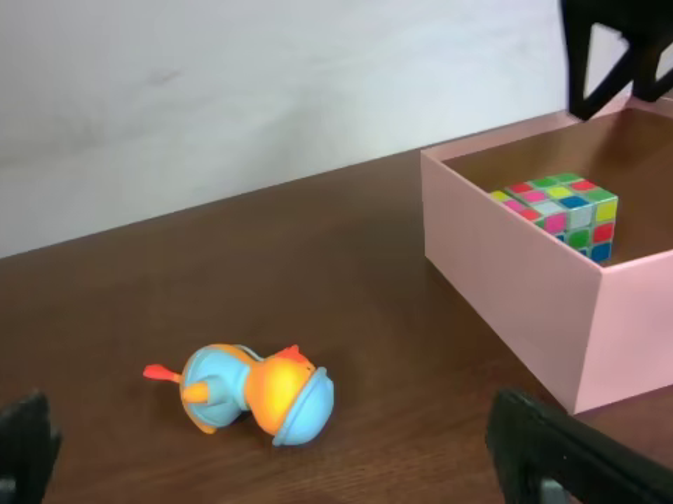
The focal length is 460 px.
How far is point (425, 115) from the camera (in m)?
0.614
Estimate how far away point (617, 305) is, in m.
0.213
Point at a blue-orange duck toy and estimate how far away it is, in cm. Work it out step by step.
Pixel: (233, 382)
Endpoints: (181, 392), (332, 396)
Apparent size = sqrt((332 - 181)^2 + (396 - 392)^2) = 151 px
Physical size ≈ 9.3 cm
Distance from the camera = focal length * physical size / apparent size = 460 * 9.3 / 151 = 28.3 cm
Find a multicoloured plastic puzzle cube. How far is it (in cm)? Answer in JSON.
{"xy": [560, 202], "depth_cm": 34.0}
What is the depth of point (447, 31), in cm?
56.6
